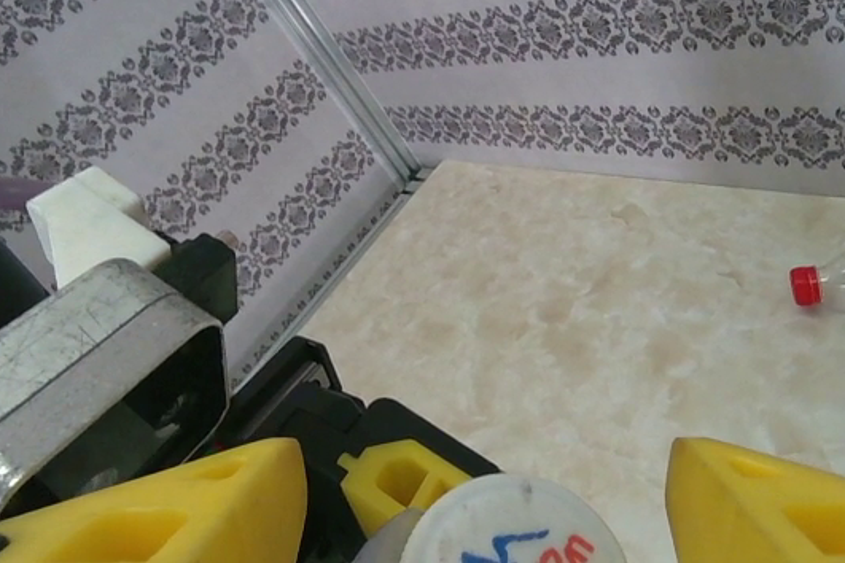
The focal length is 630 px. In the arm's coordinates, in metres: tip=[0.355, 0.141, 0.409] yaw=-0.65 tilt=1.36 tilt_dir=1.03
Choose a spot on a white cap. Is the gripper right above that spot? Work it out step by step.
White cap: at (514, 551)
Spot straight below the gripper: (486, 468)
Error right in the image ≈ 0.003 m
Error up in the image ≈ -0.012 m
Image right, in the arm's axes = (cos(yaw), sin(yaw)) = (cos(-0.65), sin(-0.65)) = (0.796, -0.605)
Image up, in the arm's axes = (-sin(yaw), cos(yaw)) = (0.605, 0.796)
Move = error right · image right + error up · image up = 0.003 · (0.796, -0.605) + (-0.012) · (0.605, 0.796) = (-0.005, -0.011) m
Goal = tip + move = (0.355, 0.141) + (-0.005, -0.011) = (0.350, 0.130) m
Length of the move = √((-0.005)² + (-0.011)²) = 0.012 m
Lined up (within 0.02 m)? 0.012 < 0.02, so yes
